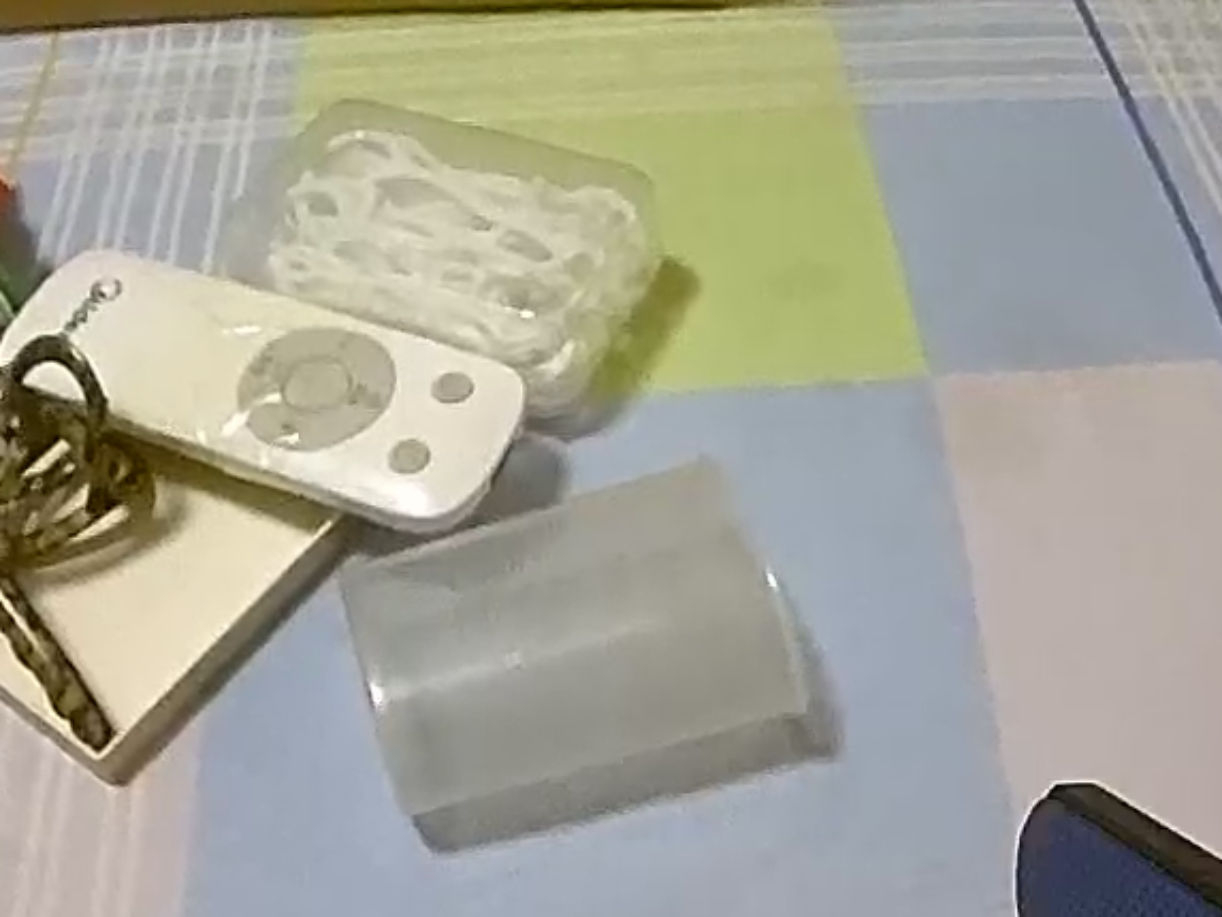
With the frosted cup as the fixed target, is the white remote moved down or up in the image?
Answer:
down
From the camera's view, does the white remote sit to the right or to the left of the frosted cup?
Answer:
left
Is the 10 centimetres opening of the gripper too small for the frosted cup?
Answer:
no
